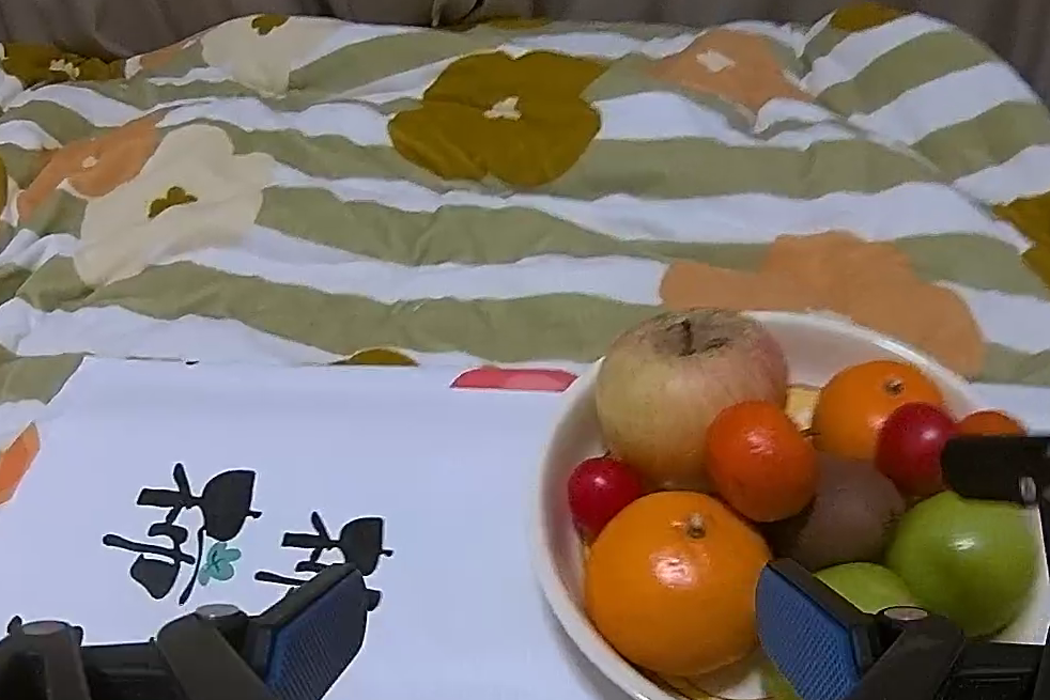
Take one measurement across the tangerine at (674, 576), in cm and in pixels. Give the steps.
Real size ≈ 5.7 cm
Endpoints: (659, 672), (689, 491)
Size in pixels = √((689 - 659)² + (672 - 491)²) = 183 px
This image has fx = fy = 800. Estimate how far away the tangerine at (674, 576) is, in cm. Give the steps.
Distance = focal length · real size / size in pixels = 800 · 5.7 / 183 = 24.9 cm
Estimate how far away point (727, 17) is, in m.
1.21
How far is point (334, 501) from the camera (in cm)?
32.1
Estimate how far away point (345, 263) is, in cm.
75.7
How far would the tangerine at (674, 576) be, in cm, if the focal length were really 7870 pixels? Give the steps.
Distance = focal length · real size / size in pixels = 7870 · 5.7 / 183 = 245.1 cm
